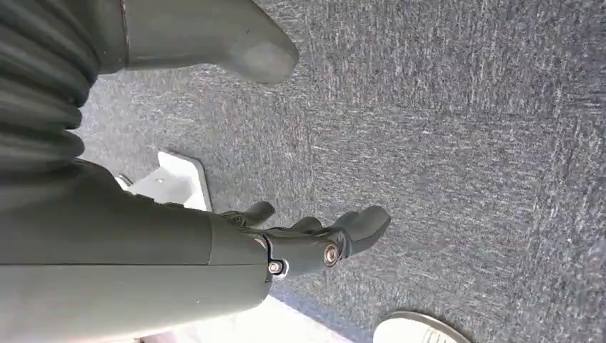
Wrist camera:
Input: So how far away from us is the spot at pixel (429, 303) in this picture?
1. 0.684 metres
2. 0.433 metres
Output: 1
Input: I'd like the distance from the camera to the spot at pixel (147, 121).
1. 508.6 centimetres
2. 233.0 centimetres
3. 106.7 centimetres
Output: 3
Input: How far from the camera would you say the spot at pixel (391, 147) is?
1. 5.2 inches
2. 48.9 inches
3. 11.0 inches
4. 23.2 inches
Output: 4
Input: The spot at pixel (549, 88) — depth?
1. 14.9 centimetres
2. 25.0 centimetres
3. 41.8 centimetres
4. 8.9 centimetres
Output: 3
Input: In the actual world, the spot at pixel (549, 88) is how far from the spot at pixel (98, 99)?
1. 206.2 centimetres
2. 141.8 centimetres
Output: 2
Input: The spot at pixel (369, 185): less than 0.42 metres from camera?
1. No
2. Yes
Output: 1
